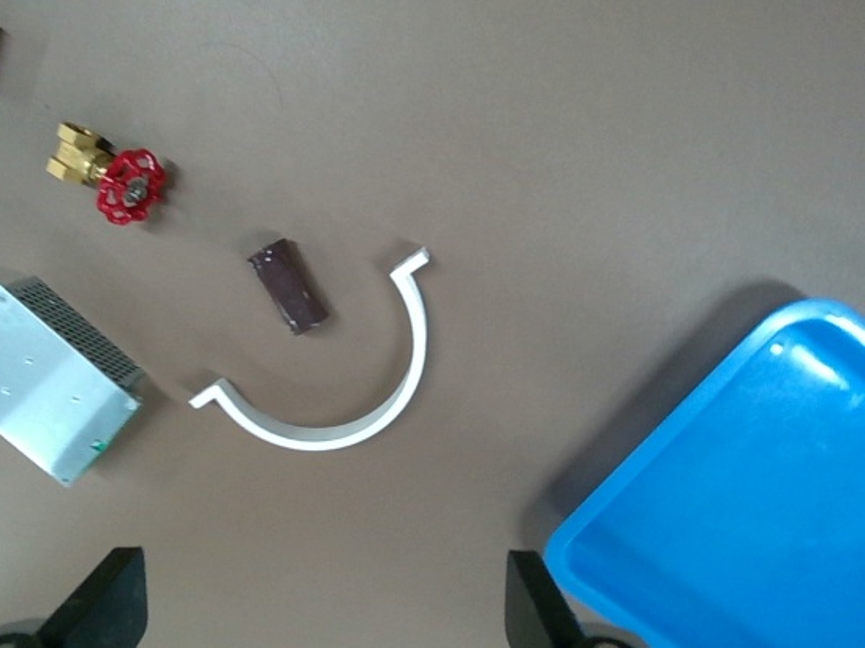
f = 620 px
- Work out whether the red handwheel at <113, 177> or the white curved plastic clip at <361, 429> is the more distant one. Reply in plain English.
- My answer is the white curved plastic clip.
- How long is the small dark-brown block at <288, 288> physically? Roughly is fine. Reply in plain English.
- I make the small dark-brown block at <288, 288> about 6 centimetres.
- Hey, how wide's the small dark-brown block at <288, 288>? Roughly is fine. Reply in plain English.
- Just about 3 centimetres.
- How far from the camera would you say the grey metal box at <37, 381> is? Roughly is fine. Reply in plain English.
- Roughly 43 centimetres from the viewpoint.
